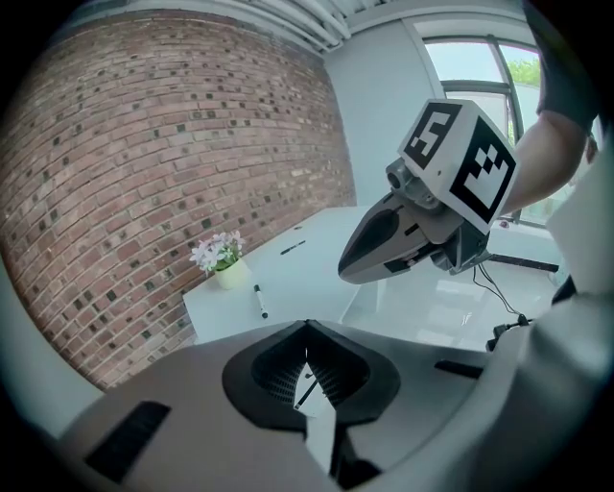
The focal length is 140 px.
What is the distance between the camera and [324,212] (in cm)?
119.5

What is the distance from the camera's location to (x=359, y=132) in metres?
1.39

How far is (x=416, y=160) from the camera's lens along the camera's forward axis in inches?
3.56

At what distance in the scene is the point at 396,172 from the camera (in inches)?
4.38

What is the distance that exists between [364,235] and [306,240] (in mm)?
584

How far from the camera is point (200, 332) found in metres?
0.33

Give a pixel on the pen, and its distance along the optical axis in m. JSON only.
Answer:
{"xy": [293, 247], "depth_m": 0.707}

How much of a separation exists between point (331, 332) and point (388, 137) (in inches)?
76.23

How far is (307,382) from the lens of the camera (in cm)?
34.8

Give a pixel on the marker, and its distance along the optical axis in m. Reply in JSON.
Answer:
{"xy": [261, 301], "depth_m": 0.399}

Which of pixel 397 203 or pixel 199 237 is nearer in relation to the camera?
pixel 397 203

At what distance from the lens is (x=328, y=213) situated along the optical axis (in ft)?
3.73

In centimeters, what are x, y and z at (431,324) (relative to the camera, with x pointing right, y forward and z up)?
(92.0, 79.7, -56.5)

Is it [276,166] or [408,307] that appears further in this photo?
[408,307]

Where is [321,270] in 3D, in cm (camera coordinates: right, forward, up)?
(5.5, 49.3, -7.9)

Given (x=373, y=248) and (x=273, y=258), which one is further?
(x=273, y=258)

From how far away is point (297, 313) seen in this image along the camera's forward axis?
0.35m

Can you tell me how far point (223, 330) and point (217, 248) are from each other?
25.8 centimetres

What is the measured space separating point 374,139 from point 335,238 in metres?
1.50
